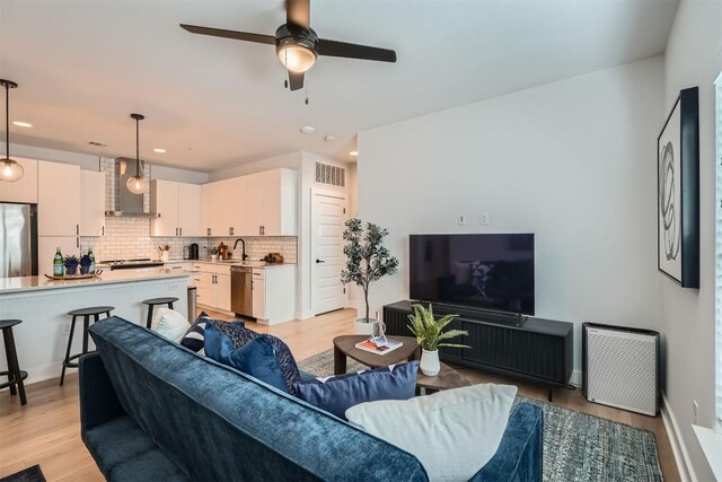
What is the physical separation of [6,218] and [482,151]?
19.5 feet

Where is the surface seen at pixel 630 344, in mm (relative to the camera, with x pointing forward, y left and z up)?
(2521, -2020, -779)

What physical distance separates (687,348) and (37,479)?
143 inches

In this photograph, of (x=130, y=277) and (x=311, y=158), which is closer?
(x=130, y=277)

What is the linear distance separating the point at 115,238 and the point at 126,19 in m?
4.90

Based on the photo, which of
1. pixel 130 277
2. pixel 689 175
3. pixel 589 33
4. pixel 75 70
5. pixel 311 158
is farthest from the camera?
pixel 311 158

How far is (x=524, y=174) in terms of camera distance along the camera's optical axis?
10.7ft

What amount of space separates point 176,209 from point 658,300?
698cm

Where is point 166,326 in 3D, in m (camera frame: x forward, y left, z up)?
(1.70, 0.98, -0.43)

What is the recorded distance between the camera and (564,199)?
303cm

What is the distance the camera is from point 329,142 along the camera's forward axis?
4.97m

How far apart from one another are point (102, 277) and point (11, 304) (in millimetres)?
723

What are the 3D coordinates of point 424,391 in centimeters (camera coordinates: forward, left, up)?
(214, -41, -96)

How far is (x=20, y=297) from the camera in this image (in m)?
2.92

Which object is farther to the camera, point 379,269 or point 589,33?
point 379,269

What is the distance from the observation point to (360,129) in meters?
4.39

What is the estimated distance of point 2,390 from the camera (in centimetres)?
288

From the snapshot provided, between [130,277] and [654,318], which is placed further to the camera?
[130,277]

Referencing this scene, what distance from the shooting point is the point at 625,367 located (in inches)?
100

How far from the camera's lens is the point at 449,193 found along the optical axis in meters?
3.74

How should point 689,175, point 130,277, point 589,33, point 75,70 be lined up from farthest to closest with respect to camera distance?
point 130,277 → point 75,70 → point 589,33 → point 689,175

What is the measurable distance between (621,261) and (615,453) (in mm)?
1479

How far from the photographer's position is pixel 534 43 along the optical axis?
2496 millimetres
